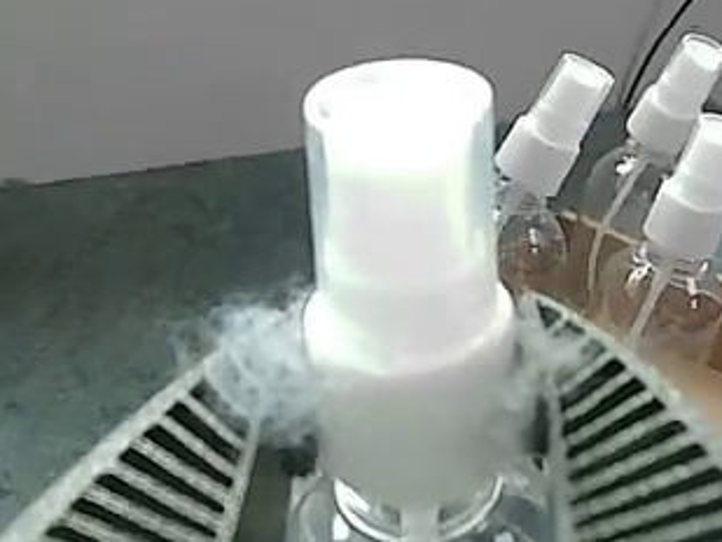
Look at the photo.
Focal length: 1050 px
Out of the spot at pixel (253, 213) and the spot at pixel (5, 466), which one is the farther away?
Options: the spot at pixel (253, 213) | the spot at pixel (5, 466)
the spot at pixel (253, 213)
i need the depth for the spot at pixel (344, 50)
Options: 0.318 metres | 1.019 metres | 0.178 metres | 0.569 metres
0.569 metres
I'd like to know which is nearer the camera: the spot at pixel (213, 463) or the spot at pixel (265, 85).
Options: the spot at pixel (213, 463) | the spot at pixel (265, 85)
the spot at pixel (213, 463)
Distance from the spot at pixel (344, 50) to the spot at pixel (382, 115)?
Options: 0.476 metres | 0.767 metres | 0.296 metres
0.476 metres
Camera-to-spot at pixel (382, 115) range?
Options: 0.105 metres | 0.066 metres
0.105 metres
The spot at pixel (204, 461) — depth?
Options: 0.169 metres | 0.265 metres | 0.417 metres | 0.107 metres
0.107 metres
